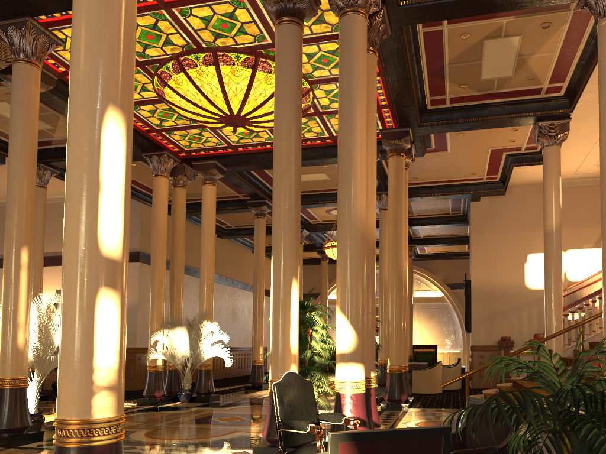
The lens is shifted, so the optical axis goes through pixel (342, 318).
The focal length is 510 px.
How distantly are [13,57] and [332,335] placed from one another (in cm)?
2214

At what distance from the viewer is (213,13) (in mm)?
7509

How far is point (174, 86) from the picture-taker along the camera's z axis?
9.02m

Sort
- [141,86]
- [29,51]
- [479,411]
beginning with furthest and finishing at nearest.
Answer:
[141,86] > [29,51] > [479,411]

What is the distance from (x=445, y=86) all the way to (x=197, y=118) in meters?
4.76

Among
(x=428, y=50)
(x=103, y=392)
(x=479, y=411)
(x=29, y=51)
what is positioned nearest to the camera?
(x=479, y=411)

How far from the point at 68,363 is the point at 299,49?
5.20 meters

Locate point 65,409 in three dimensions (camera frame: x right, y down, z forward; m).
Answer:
(-1.51, 0.50, 2.81)

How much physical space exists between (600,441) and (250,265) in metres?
23.6

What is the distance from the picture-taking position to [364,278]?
6.14 metres

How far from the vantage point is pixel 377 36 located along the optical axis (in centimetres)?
706

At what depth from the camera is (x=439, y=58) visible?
873 cm

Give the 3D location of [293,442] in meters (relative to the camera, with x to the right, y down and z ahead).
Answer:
(-0.42, 1.08, 4.50)

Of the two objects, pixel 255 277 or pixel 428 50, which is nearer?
pixel 428 50

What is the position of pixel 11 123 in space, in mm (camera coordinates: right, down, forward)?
(-4682, -2727, 7196)

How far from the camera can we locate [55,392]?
50.7ft

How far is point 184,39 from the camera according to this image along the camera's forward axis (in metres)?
8.14

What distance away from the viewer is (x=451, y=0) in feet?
22.4

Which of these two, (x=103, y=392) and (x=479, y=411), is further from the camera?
(x=103, y=392)

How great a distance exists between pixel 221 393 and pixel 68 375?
40.2 feet

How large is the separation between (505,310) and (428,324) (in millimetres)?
11479

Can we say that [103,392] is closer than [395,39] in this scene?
Yes

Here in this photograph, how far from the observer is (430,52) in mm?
8573
